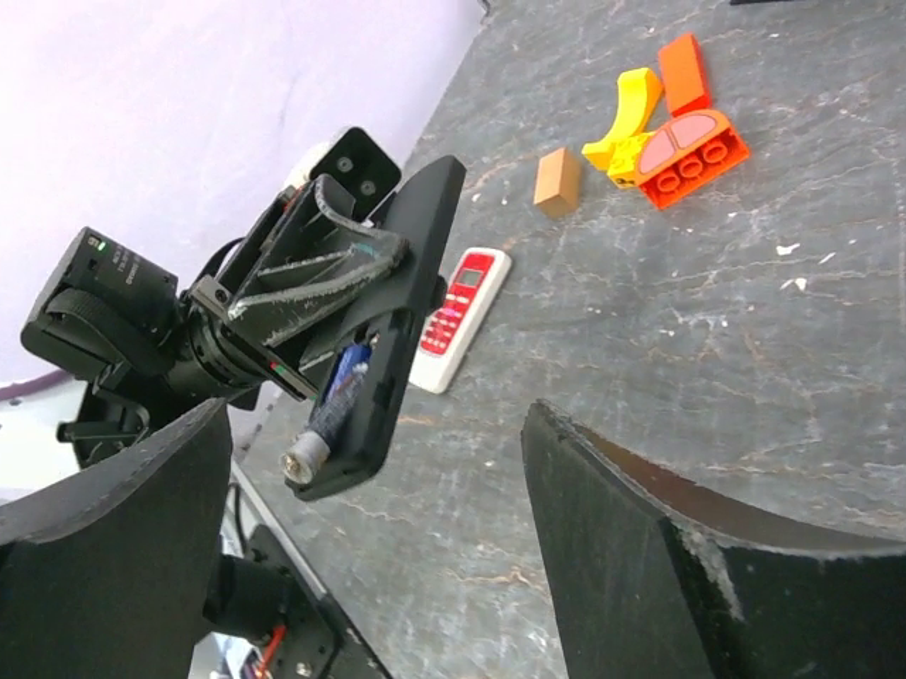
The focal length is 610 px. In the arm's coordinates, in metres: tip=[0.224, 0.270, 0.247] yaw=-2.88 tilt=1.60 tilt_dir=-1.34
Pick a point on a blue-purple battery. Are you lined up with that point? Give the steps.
Blue-purple battery: pixel (354, 354)
Going straight down, the gripper lands at: (772, 619)
Gap right in the image ≈ -0.022 m
Gap up in the image ≈ 0.037 m
Image right, in the arm's axes = (cos(yaw), sin(yaw)) = (cos(-2.88), sin(-2.88)) = (-0.966, -0.259)
Image up, in the arm's axes = (-sin(yaw), cos(yaw)) = (0.259, -0.966)
Move = gap right · image right + gap up · image up = -0.022 · (-0.966, -0.259) + 0.037 · (0.259, -0.966) = (0.031, -0.030) m
Goal = tip + move = (0.224, 0.270) + (0.031, -0.030) = (0.255, 0.240) m
Distance to move = √(0.031² + (-0.030)²) = 0.043 m
Lined up (within 0.02 m)? 0.043 ≥ 0.02, so no
